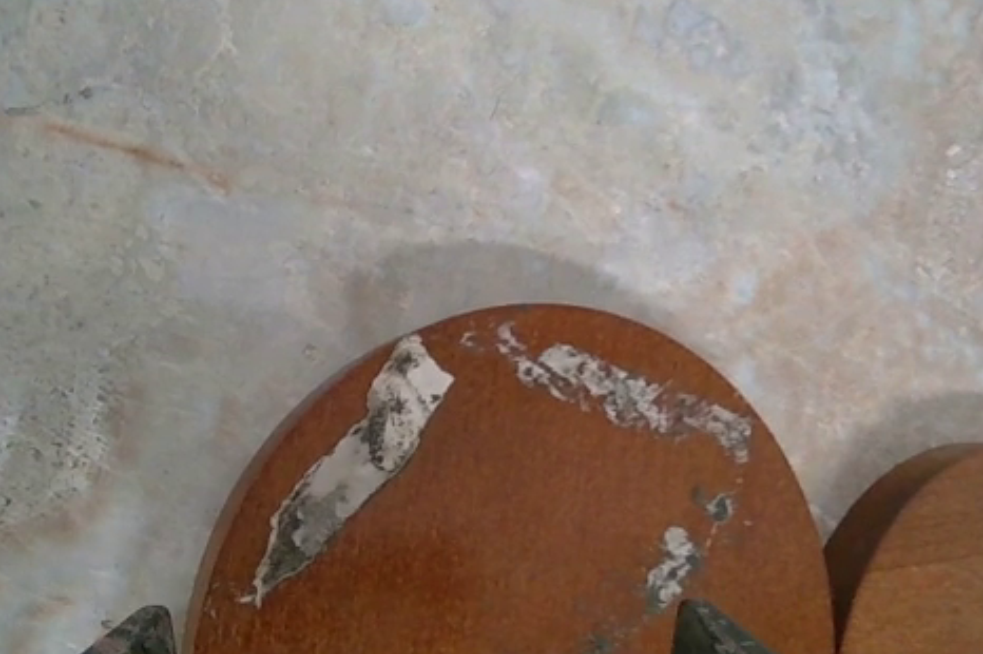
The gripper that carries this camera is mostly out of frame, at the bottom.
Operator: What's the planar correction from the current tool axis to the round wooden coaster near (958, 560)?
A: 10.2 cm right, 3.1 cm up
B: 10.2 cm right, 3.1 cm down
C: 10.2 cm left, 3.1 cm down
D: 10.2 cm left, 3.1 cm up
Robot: B
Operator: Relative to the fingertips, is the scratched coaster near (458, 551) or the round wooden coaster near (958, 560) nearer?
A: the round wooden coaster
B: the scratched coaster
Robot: B
